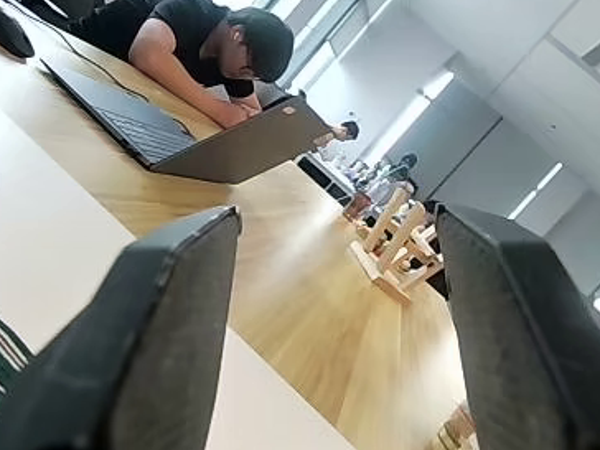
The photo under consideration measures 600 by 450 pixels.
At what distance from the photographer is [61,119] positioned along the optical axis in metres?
0.648

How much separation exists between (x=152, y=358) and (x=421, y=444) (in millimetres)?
622

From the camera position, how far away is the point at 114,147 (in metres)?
0.688

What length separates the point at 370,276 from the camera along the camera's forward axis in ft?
3.867

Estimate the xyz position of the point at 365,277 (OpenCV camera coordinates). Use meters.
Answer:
(0.151, 0.120, 1.146)

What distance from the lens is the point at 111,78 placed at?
0.998 meters

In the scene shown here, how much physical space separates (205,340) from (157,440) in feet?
0.061

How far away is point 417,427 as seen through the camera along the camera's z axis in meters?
0.635

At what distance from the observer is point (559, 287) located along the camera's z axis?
0.065m

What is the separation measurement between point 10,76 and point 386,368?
0.632 m

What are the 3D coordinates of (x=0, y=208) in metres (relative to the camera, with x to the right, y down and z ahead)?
(-0.217, -0.012, 0.377)

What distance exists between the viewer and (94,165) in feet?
1.974

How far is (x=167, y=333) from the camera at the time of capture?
6.8cm

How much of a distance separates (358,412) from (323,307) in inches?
8.63

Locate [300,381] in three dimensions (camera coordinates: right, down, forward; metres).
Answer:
(0.001, 0.159, 0.516)

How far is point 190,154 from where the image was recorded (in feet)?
2.401

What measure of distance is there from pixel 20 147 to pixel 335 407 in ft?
1.293
